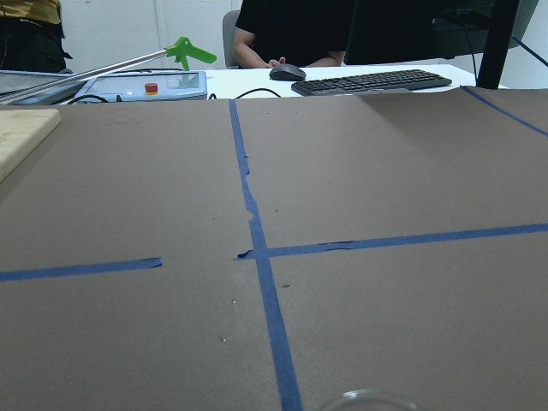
Point <185, 130> is at a depth of 51.1 cm.
Comparing point <436, 50> with point <372, 342>, the object at greater depth is point <436, 50>.
The camera sees point <191, 262> at a depth of 28.4 cm.
